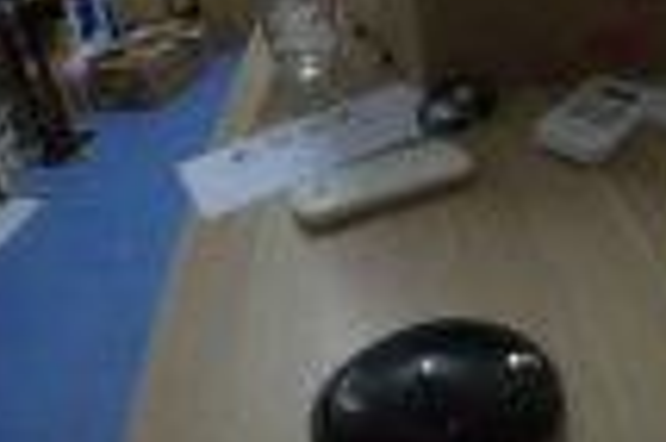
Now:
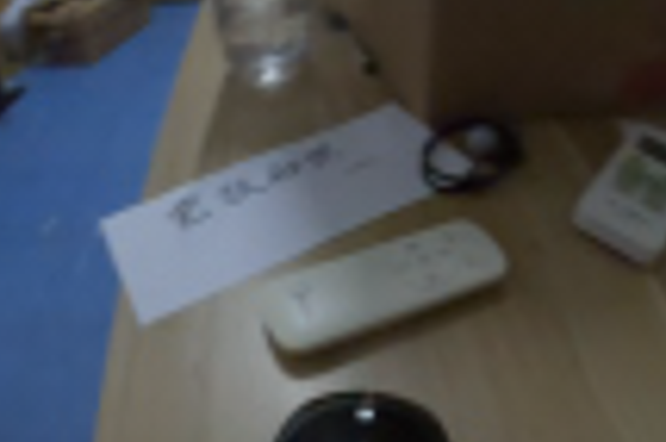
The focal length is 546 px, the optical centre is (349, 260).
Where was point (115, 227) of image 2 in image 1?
[186, 170]
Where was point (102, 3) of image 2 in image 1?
[164, 50]
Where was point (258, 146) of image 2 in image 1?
[296, 114]
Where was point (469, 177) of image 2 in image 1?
[453, 120]
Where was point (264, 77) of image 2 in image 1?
[304, 73]
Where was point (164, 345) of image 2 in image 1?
[221, 229]
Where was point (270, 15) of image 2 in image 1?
[304, 24]
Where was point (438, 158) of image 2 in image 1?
[430, 109]
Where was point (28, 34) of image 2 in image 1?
[94, 79]
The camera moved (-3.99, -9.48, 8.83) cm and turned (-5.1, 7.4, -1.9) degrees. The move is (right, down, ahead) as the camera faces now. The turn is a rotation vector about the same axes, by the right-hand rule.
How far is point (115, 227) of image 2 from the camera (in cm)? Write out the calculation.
In image 1: (186, 170)
Lens distortion: too large to triangulate
Estimated depth ≈ 30.3 cm
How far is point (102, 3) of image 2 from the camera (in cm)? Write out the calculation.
In image 1: (164, 50)
Lens distortion: too large to triangulate
Estimated depth ≈ 204.2 cm
